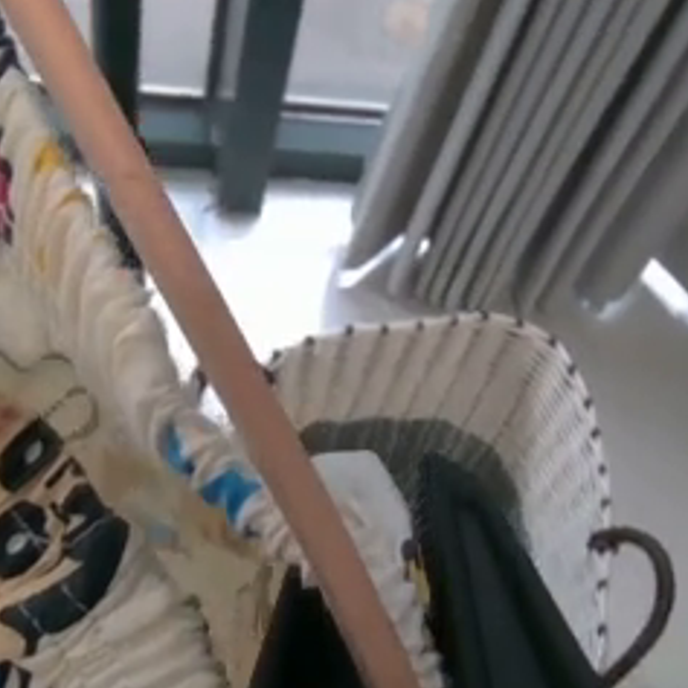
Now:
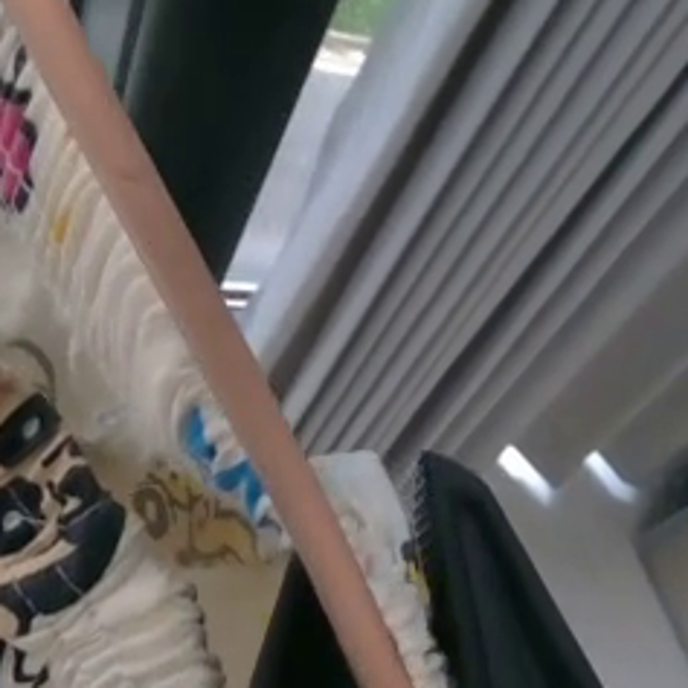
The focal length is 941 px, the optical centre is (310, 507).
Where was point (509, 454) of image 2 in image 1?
[652, 269]
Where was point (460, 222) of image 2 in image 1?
out of view
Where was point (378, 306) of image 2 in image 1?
[508, 87]
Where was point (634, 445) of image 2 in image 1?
out of view
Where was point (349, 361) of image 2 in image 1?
[483, 149]
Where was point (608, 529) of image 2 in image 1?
out of view
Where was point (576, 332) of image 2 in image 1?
out of view
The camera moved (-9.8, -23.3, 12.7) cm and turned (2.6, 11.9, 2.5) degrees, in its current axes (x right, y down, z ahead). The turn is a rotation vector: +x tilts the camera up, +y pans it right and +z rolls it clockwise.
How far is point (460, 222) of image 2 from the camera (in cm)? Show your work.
In image 1: out of view, so can't triangulate
Estimated depth ≈ 92.8 cm
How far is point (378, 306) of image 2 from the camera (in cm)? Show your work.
In image 1: (508, 87)
Lens distortion: small
Corrected for the turn = (508, 87) rotated by (-2.6, -11.9, -2.5) degrees = (291, 141)
Shift in y = 141 - 306 = -165 px
Pixels from centre = 141 - 507 = -366 px
Depth = (focal length × move down - pixels from centre × move ahead) / shift = (941 × (-23.3) - (-366) × 12.7) / (-165) = (-21925.3 - (-4648.2)) / (-165) = -17277.1 / (-165) = 104.7 cm
